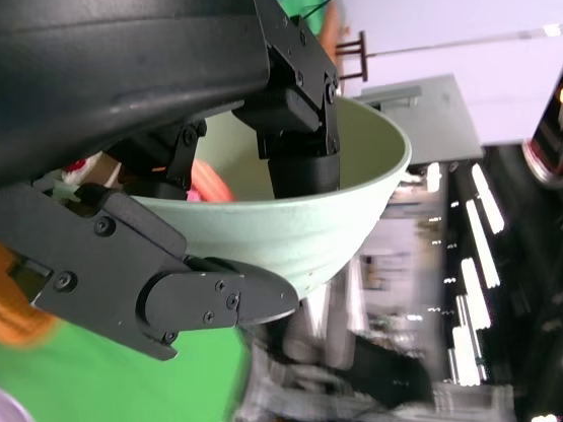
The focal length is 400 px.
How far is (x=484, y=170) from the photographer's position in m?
4.94

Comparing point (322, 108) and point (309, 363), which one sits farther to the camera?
point (309, 363)

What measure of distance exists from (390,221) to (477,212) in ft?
3.59

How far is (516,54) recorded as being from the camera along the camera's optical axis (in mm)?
1655

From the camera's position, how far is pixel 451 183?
506.0 cm

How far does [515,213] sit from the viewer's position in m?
4.39

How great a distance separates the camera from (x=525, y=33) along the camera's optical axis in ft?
5.22

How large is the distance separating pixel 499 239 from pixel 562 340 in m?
1.36

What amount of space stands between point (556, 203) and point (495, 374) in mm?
2162

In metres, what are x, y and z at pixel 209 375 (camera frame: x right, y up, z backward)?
(-0.111, -0.254, -0.621)

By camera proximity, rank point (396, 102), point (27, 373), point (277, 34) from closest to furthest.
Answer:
point (277, 34) → point (27, 373) → point (396, 102)

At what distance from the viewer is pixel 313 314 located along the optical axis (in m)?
1.25

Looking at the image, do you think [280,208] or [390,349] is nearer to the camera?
[280,208]

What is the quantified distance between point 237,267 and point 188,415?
522 mm

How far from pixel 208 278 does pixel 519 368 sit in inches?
208.54

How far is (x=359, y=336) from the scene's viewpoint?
200.9 cm

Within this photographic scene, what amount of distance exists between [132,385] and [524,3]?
1847 millimetres

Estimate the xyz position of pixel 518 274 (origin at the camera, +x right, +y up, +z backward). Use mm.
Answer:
(2613, -698, -4403)

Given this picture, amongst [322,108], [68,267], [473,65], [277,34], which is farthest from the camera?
[473,65]

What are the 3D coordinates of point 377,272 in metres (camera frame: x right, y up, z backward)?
(1.352, -0.860, -5.654)

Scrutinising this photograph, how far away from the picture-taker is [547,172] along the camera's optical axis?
3.77 m

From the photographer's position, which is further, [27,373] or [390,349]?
[390,349]

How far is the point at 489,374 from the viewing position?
15.211 ft
